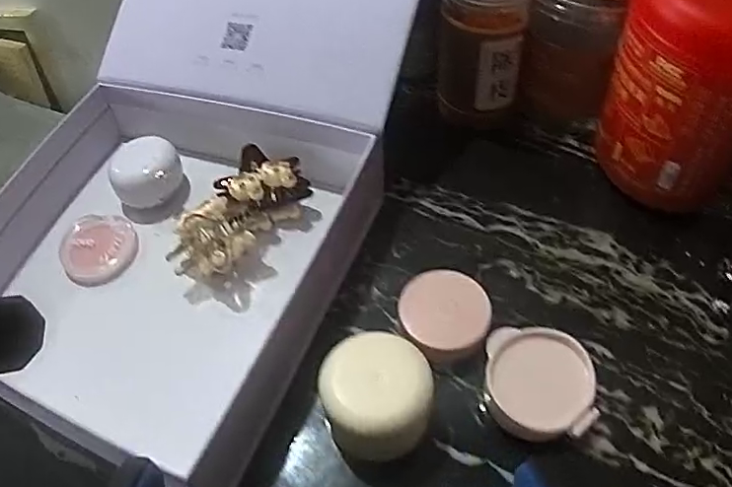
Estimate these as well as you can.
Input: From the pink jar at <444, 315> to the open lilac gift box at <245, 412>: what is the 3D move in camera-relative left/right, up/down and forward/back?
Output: Left: 4.0 in, down: 1.8 in, back: 1.6 in
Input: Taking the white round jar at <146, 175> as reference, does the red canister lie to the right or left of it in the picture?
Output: Right
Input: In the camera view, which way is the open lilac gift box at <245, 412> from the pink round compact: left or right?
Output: Right
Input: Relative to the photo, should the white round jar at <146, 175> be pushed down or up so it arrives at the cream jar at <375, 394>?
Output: Down
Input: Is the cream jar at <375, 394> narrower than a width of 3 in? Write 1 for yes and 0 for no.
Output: 1
